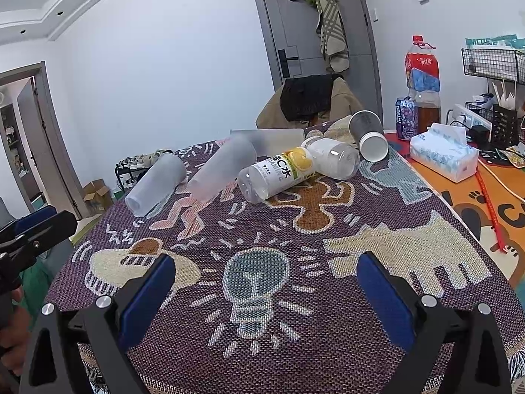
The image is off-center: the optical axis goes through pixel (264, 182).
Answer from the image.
Input: Assuming the axes x forward, y left, z up, what is the location of the bottle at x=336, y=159 in m relative to the camera?
Output: (0.386, -0.125, 0.048)
